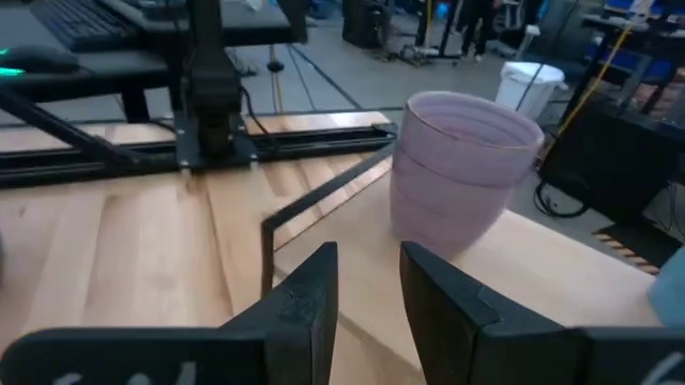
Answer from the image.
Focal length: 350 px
Input: Please say distance from gripper finger tip until the lavender ribbed mug at x=441, y=219.
Output: The fingertips are 0.137 m from the lavender ribbed mug at x=441, y=219.
